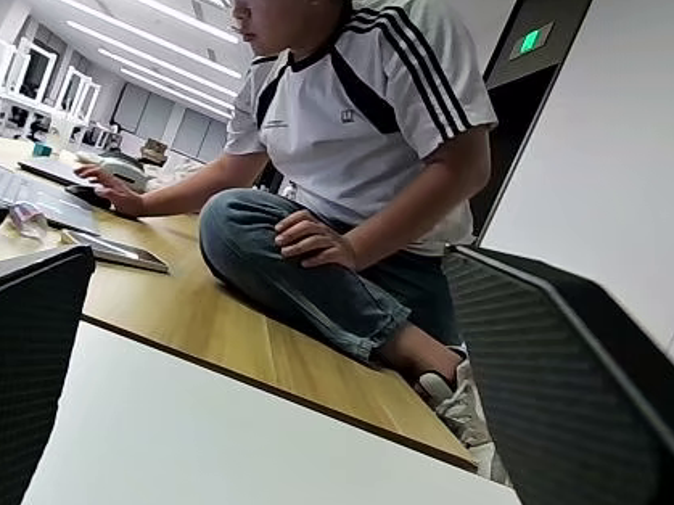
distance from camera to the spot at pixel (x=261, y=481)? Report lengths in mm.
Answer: 339 mm.
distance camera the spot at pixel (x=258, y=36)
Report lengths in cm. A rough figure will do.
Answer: 85 cm.
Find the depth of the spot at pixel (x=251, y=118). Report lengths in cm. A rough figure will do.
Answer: 107 cm.
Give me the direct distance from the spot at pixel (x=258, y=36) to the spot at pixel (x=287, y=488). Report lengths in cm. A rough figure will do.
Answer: 75 cm.
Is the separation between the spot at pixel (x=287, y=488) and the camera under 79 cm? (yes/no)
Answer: Yes.
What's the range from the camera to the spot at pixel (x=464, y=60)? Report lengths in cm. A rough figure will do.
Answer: 85 cm.
